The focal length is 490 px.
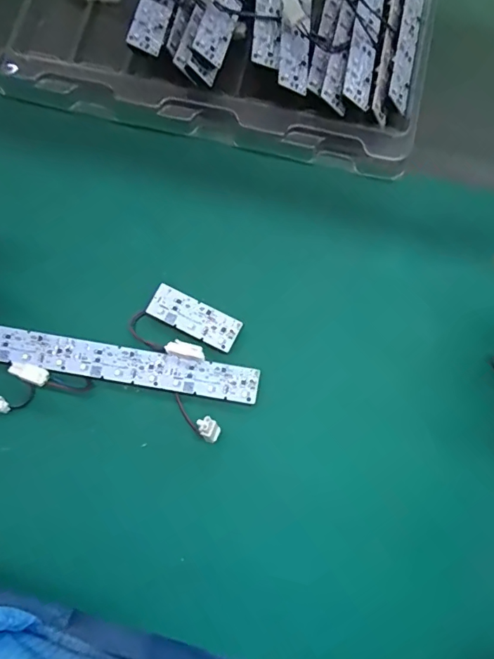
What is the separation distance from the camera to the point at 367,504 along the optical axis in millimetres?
474

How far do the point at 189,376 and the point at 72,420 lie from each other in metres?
0.099

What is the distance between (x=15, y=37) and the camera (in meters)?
0.413

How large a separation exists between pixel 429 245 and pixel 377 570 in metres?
0.305

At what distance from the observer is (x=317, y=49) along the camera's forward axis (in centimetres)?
39.5

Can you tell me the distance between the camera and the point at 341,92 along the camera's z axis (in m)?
0.373

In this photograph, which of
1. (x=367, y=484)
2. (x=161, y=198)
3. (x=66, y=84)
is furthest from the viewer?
(x=367, y=484)

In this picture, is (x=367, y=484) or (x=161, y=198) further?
(x=367, y=484)

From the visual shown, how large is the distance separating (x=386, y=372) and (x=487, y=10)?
1.827 feet

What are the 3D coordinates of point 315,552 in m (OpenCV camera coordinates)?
(0.067, 0.218, 0.468)

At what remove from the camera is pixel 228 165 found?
1.322 feet

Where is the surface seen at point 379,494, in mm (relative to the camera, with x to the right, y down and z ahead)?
(129, 162, 473)

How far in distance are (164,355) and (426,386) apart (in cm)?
25.9

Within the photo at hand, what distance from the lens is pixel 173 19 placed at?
1.304ft

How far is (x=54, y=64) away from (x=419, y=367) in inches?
15.77

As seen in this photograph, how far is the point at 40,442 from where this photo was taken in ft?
1.189

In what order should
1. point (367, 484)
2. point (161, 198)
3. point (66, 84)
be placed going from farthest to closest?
1. point (367, 484)
2. point (161, 198)
3. point (66, 84)

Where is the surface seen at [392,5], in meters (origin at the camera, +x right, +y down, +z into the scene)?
(0.116, -0.258, 0.408)

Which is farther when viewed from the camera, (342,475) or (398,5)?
(342,475)

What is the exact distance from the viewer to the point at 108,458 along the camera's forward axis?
393 mm

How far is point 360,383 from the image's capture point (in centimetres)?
45.9

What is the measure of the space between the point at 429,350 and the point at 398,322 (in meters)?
0.044
